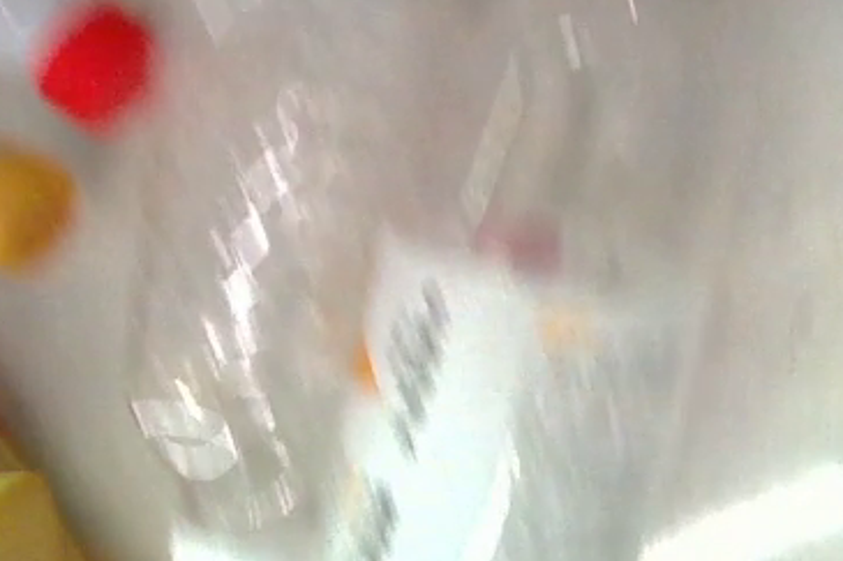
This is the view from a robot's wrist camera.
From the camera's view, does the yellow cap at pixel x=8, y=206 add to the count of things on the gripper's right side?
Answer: no
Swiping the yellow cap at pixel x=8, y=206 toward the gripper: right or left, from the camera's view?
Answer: right
